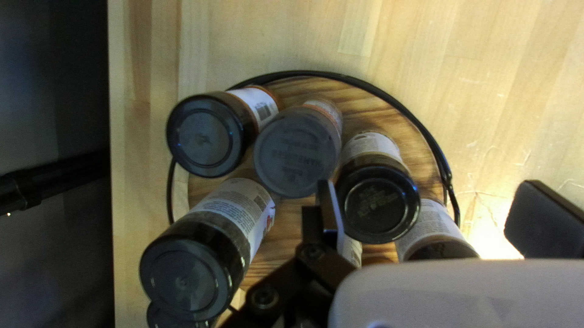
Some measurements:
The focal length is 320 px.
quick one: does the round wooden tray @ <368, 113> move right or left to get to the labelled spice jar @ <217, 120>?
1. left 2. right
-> 1
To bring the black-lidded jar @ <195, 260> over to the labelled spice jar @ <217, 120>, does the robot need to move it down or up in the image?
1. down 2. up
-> 2
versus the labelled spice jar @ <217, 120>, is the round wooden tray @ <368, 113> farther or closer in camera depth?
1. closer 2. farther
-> 2
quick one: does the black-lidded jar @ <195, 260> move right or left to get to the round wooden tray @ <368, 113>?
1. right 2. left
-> 1
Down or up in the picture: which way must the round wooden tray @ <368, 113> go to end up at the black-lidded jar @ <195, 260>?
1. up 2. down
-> 2
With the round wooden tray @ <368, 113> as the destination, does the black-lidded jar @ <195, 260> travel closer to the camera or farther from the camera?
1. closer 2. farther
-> 2
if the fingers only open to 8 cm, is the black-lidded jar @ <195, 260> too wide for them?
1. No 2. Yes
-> 1
